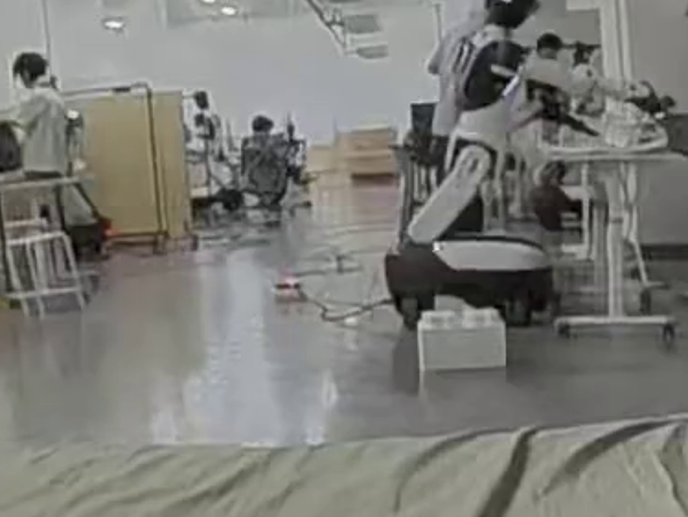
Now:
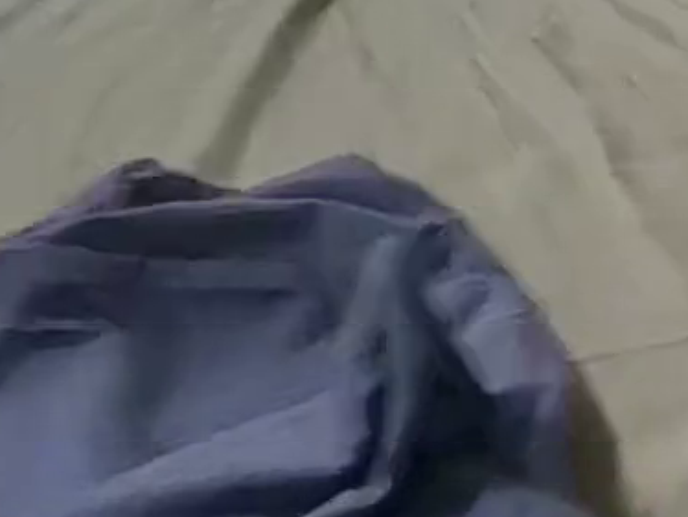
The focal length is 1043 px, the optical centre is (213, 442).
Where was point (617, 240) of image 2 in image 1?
out of view
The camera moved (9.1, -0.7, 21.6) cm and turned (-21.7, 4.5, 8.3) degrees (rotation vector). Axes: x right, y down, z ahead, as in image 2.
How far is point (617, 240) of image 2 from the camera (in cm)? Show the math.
Same point in image 1: out of view, so can't triangulate
Depth ≈ 39.4 cm
